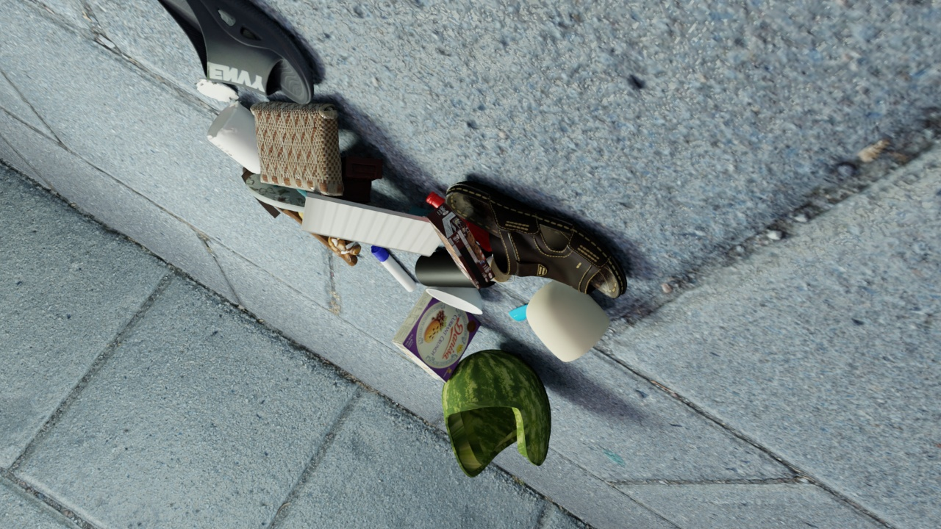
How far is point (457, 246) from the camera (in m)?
0.913
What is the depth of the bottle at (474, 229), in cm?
96.2
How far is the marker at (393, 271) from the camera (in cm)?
134.3
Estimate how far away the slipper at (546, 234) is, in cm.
87.8
